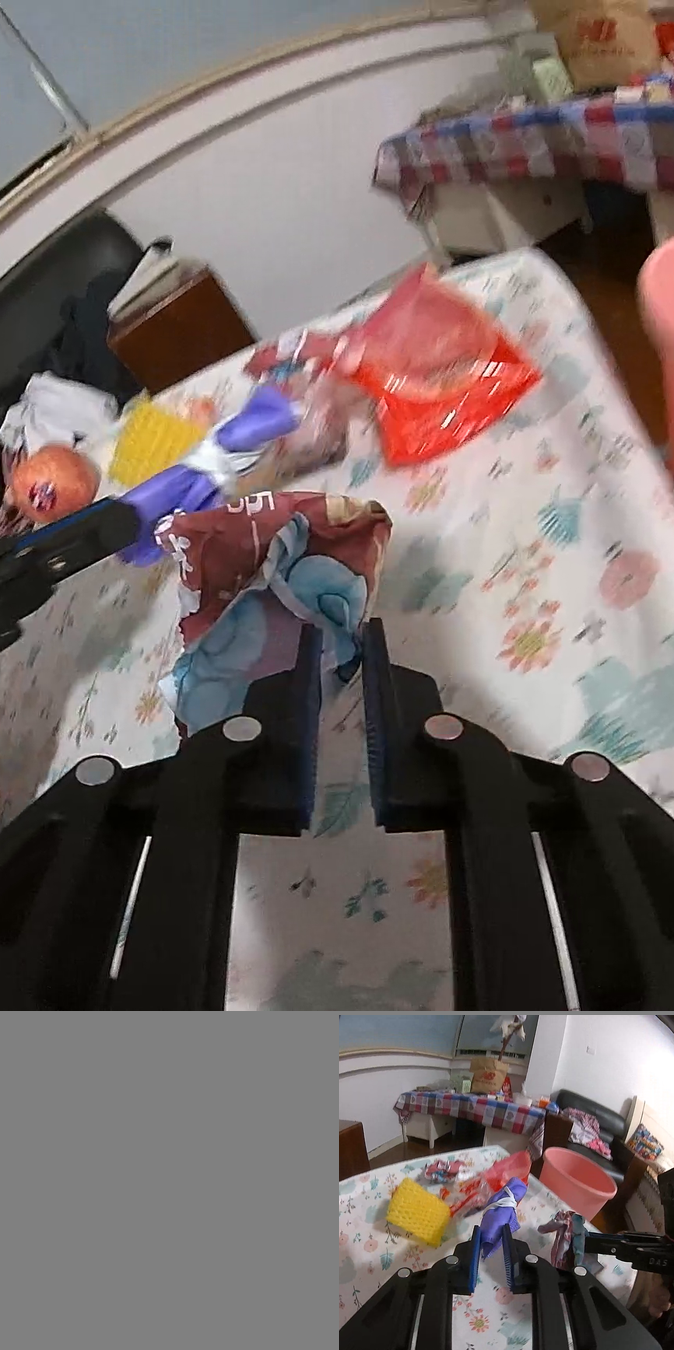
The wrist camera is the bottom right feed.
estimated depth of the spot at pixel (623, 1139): 51.2 in
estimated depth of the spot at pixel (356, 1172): 13.6 in
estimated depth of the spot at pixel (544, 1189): 12.5 in
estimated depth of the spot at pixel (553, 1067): 48.8 in
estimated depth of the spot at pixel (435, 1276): 2.3 in
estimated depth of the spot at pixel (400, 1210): 5.5 in
